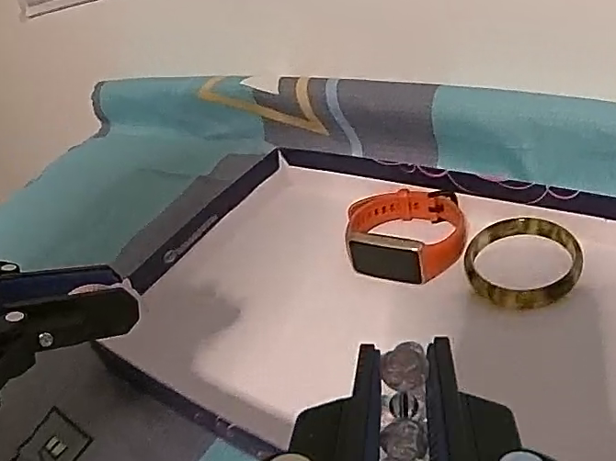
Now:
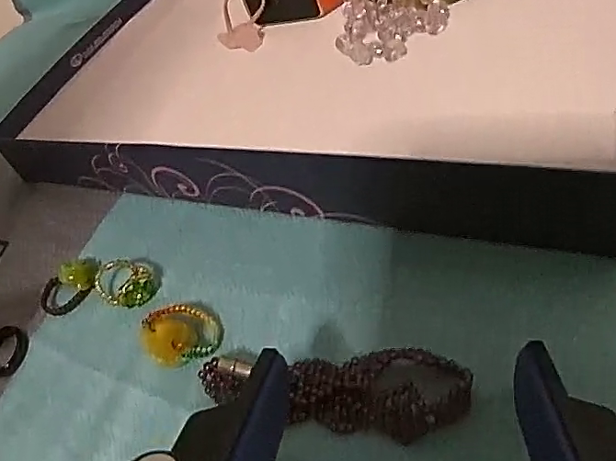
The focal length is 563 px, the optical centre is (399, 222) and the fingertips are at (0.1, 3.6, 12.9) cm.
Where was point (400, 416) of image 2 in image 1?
out of view
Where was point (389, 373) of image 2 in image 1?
out of view
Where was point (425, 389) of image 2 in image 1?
out of view
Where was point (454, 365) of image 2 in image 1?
out of view
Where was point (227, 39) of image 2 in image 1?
[323, 272]
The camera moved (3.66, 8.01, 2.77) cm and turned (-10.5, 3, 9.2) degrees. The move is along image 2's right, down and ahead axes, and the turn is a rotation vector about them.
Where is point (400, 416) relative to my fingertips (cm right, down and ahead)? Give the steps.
Match in image 1: out of view, so can't triangulate
Depth by eye: about 12.4 cm
Right of the camera: about 0.0 cm
Down from the camera: about 4.5 cm
From the fingertips = (right, down, depth) - fingertips = (0.0, 4.5, 12.4) - (0.1, 3.6, 12.9) = (-0.1, 0.9, -0.5) cm
Between the fingers? yes
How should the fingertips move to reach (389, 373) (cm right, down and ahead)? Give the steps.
Match in image 1: out of view, so can't triangulate
Depth by eye: about 13.3 cm
Right of the camera = (x - centre x) * depth / focal length = (389 - 399) * 13.3 / 563 = -0.2 cm
Down from the camera = (y - centre y) * depth / focal length = (373 - 222) * 13.3 / 563 = 3.6 cm
From the fingertips = (right, down, depth) - fingertips = (-0.2, 3.6, 13.3) - (0.1, 3.6, 12.9) = (-0.3, 0.0, 0.4) cm
Between the fingers? yes
